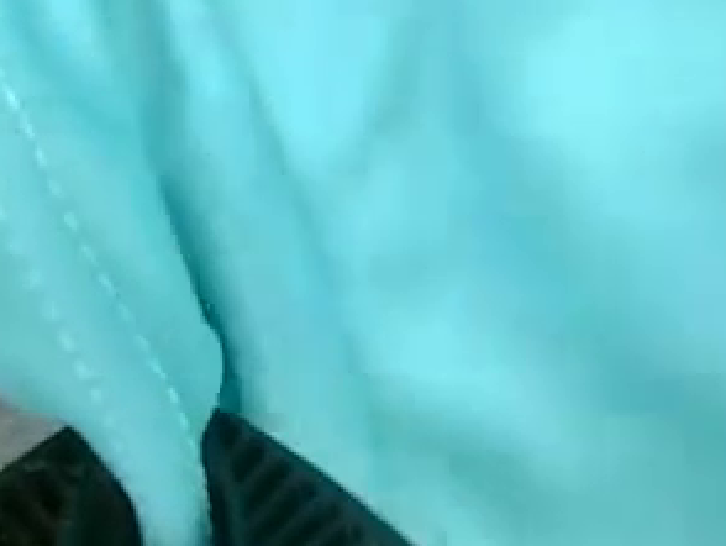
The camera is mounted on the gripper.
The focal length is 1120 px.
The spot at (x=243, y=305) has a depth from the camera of one hundred forty-six millimetres.
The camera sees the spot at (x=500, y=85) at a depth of one hundred forty millimetres.
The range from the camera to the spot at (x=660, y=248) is one hundred forty-seven millimetres.
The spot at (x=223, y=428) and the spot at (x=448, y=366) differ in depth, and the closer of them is the spot at (x=223, y=428).
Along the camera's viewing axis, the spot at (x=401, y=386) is one hundred fifty-six millimetres out.
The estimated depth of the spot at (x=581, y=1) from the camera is one hundred thirty-six millimetres.
